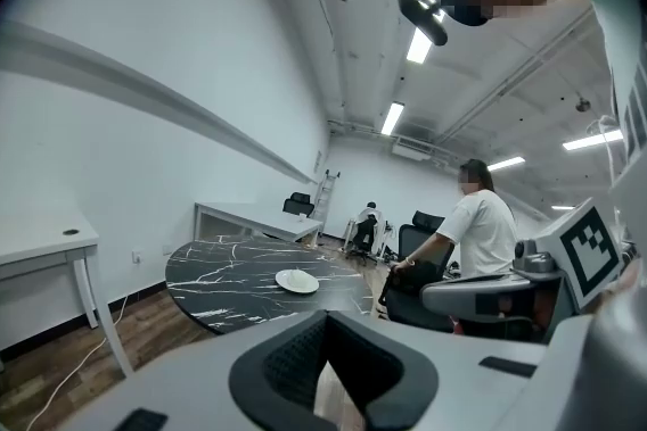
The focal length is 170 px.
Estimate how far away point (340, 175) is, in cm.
480.1
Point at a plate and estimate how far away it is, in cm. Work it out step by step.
Position in the image: (296, 282)
Edge pixels: (275, 274), (318, 288)
Size in pixels = sqrt((318 - 275)^2 + (288 - 274)^2) = 45 px
Actual size ≈ 15.9 cm
Depth = focal length * actual size / size in pixels = 170 * 15.9 / 45 = 60.1 cm
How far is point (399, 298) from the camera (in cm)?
117.6
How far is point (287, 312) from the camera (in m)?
0.424
